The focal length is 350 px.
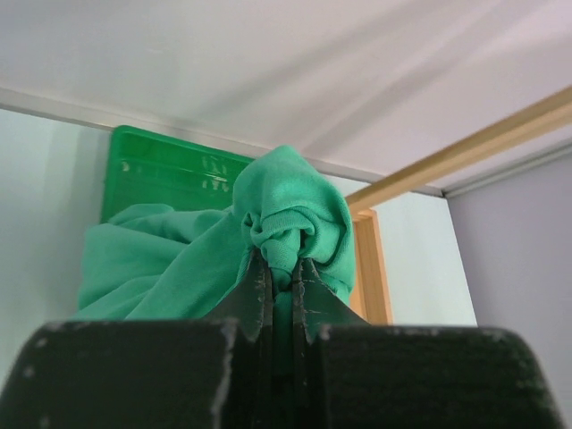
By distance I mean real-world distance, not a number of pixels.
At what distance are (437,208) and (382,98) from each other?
0.50m

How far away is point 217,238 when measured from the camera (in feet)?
0.51

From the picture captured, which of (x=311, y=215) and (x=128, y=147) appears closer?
(x=311, y=215)

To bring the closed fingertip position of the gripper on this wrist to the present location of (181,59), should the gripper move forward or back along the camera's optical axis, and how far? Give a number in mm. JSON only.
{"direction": "forward", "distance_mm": 277}

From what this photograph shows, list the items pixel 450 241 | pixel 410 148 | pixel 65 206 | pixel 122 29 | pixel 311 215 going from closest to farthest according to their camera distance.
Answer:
pixel 311 215
pixel 122 29
pixel 65 206
pixel 410 148
pixel 450 241

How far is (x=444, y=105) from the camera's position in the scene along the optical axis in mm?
591

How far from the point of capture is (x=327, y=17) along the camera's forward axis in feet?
1.28

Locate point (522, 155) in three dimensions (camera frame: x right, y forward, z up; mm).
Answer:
(573, 849, 153)

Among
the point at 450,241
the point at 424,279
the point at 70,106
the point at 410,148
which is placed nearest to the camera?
the point at 70,106

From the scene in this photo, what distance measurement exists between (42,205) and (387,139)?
1.890 feet

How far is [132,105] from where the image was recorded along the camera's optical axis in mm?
499

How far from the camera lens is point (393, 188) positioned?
50.1cm

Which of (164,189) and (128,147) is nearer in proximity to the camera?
(128,147)

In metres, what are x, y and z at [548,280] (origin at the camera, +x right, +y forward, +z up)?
(0.606, 0.808, -0.147)

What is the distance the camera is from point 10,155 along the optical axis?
0.42 metres

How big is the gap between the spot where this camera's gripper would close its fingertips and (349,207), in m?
0.44

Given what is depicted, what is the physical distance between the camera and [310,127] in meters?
0.61

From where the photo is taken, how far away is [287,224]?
0.409ft

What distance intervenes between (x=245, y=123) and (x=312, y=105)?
11.5cm

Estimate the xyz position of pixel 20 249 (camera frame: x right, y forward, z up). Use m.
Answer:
(-0.307, 0.394, -0.037)

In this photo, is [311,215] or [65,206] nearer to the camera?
[311,215]

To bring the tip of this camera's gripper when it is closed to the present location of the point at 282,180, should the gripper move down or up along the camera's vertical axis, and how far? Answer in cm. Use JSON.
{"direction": "up", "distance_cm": 3.1}

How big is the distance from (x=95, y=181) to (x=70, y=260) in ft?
0.36

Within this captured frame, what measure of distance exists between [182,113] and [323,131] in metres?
0.24

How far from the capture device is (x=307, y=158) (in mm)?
725

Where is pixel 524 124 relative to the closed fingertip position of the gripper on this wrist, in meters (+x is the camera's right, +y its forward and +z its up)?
(0.246, 0.209, 0.114)

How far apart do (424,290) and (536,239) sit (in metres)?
0.31
